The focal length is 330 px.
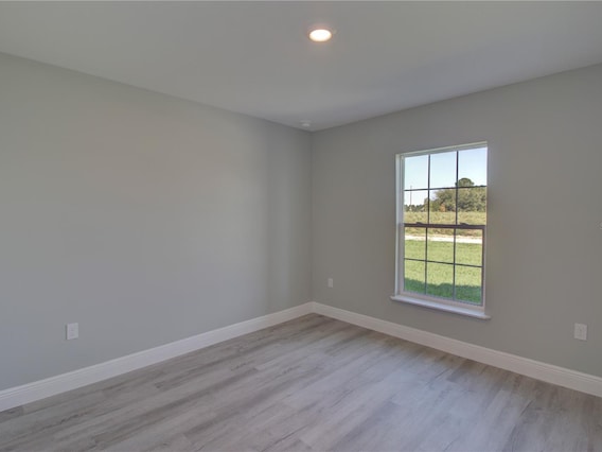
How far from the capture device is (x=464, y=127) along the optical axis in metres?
3.10

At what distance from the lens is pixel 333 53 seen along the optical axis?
2277 millimetres

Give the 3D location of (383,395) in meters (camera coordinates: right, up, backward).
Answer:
(0.63, -1.29, -2.49)

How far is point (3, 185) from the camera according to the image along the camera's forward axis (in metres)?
2.28

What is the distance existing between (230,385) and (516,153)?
3.08 m

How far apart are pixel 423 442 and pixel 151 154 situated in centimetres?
304

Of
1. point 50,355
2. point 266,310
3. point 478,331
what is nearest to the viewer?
point 50,355

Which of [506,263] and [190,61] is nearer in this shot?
[190,61]

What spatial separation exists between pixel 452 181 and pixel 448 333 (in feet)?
4.95

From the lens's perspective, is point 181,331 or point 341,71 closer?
point 341,71

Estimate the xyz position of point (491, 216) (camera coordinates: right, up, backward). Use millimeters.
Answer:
(1719, 82, -2967)

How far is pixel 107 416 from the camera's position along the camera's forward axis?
2.22 m

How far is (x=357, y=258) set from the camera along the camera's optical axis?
13.3 ft

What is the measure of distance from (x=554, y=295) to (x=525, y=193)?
2.81 ft

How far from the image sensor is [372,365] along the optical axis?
9.79 feet

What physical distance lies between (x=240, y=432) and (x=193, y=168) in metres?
2.35

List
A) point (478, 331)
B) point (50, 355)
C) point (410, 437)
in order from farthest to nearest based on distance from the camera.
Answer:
point (478, 331) → point (50, 355) → point (410, 437)

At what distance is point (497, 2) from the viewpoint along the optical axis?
1744 millimetres

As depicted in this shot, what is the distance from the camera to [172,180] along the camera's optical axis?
3.12 metres

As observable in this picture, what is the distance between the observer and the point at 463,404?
7.78ft

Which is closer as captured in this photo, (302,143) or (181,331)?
(181,331)

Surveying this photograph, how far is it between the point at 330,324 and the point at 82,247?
2779 millimetres

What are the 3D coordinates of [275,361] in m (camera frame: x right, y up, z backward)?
(-0.24, -1.26, -3.06)
